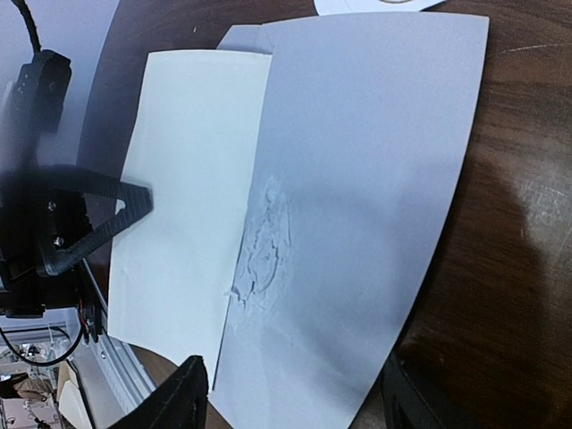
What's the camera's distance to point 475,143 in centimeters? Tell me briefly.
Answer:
About 7.8 cm.
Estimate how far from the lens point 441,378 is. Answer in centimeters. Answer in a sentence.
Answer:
The camera is 8.1 cm from point 441,378.
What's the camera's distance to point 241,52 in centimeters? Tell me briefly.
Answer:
13.8 cm.
